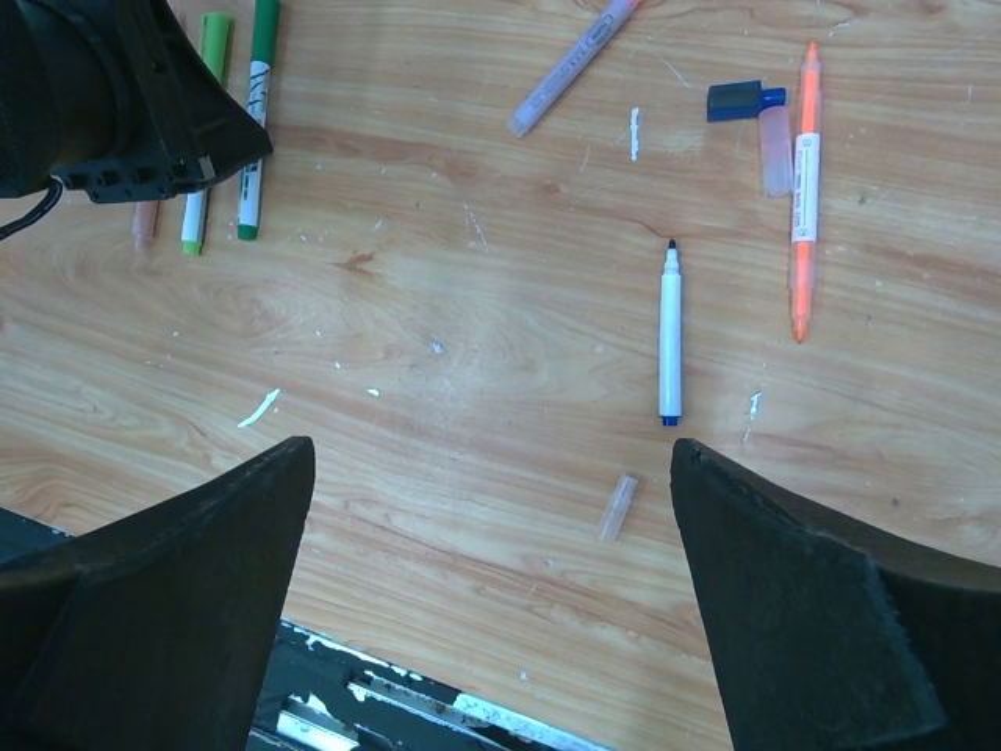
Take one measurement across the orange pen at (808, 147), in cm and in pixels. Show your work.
Actual size ~ 13.7 cm
Edges: (799, 341), (813, 41)
Size in the image = sqrt((813 - 799)**2 + (341 - 41)**2) = 300 px
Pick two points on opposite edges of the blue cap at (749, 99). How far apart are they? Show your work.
Actual size ~ 3.4 cm
Edges: (707, 103), (785, 96)
Size in the image = sqrt((785 - 707)**2 + (103 - 96)**2) = 78 px
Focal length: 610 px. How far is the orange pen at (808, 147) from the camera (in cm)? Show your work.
Distance from the camera = focal length * actual size / size in the image = 610 * 13.7 / 300 = 27.9 cm
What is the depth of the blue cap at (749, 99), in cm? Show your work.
Distance from the camera = focal length * actual size / size in the image = 610 * 3.4 / 78 = 26.6 cm
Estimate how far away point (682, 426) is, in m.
0.29
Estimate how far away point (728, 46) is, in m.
0.29
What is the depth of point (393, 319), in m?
0.33
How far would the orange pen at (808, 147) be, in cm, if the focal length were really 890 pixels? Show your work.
Distance from the camera = focal length * actual size / size in the image = 890 * 13.7 / 300 = 40.6 cm
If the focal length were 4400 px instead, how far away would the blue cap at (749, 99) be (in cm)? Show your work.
Distance from the camera = focal length * actual size / size in the image = 4400 * 3.4 / 78 = 191.8 cm
